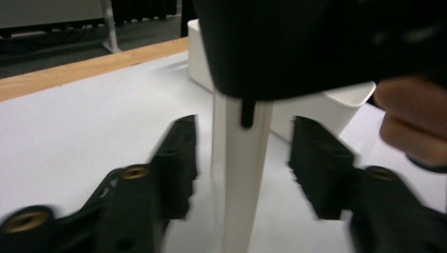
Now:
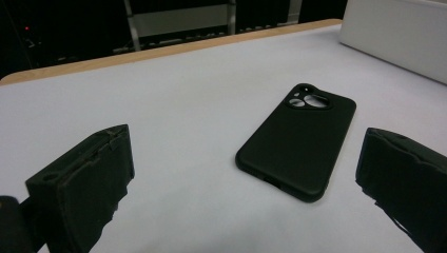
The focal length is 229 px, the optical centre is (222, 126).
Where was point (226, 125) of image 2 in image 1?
out of view
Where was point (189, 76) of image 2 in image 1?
out of view
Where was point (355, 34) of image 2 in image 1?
[201, 73]
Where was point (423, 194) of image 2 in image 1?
on the gripper
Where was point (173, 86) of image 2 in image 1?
out of view
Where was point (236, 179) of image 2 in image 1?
out of view
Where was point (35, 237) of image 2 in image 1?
on the gripper
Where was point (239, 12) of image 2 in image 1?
[120, 1]
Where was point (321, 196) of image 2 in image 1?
out of view
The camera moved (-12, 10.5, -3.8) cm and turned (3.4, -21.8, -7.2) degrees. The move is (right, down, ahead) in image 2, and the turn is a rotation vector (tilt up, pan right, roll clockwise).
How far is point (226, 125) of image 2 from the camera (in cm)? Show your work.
Same point in image 1: out of view, so can't triangulate
Depth ≈ 24.7 cm
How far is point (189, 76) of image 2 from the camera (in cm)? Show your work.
Same point in image 1: out of view, so can't triangulate
Depth ≈ 33.2 cm
